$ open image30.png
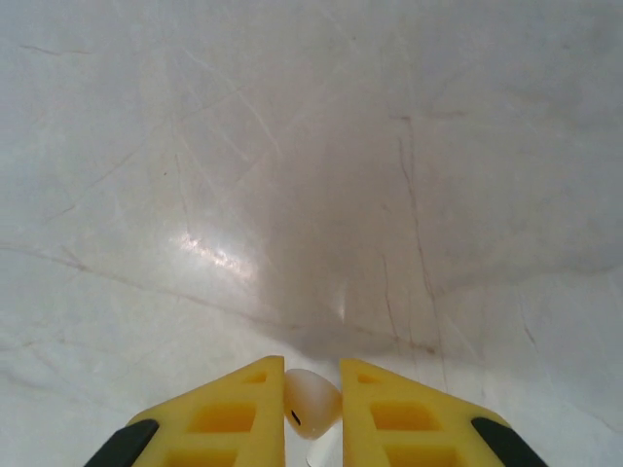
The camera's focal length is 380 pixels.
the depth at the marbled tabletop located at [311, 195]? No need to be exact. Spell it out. Nine centimetres.
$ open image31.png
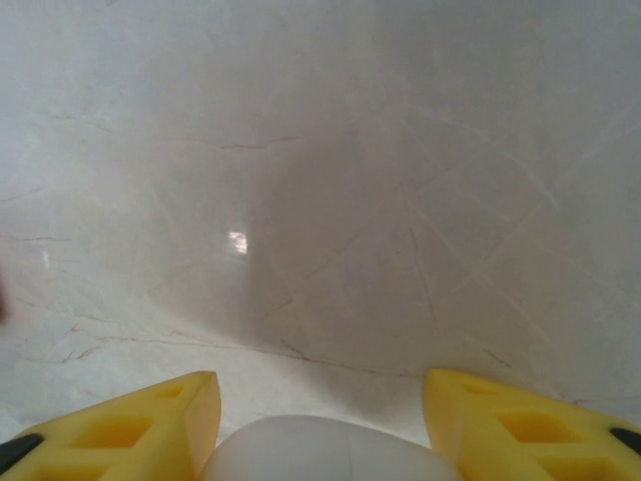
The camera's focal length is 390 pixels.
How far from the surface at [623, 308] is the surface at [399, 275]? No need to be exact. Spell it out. Four centimetres.
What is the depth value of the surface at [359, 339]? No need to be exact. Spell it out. Nine centimetres.
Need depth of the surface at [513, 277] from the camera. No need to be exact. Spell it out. Seven centimetres.
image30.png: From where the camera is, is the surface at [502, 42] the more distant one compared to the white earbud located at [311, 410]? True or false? False.
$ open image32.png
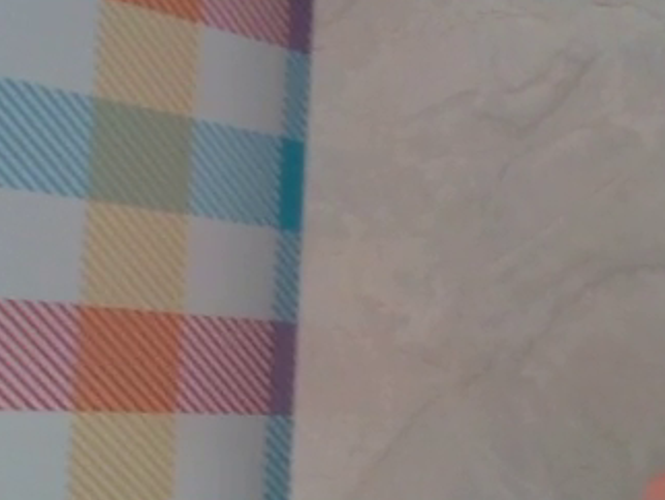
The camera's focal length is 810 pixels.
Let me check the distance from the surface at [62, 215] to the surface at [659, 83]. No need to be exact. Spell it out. Forty-eight centimetres.
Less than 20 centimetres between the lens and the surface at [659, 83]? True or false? False.
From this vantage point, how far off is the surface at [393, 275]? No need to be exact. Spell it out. Fifty-six centimetres.
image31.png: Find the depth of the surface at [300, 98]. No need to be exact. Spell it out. Seven centimetres.
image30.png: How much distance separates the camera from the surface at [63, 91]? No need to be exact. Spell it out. Nine centimetres.
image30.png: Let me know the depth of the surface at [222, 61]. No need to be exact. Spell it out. Eight centimetres.
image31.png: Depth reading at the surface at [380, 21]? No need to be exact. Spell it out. Six centimetres.
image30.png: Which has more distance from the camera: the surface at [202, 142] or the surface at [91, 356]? The surface at [91, 356].
